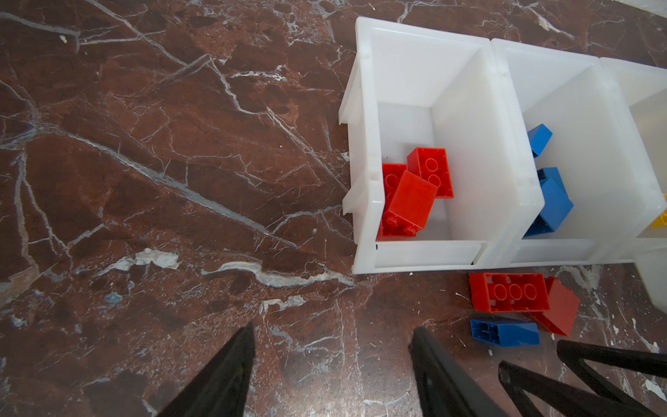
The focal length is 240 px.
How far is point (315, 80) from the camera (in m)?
0.255
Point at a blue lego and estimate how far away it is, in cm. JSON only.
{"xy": [503, 332], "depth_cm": 18.9}
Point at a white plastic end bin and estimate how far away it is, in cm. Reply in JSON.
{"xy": [427, 90], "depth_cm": 24.5}
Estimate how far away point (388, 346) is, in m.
0.201
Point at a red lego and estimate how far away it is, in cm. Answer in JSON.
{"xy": [503, 293], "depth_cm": 21.0}
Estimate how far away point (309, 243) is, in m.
0.211
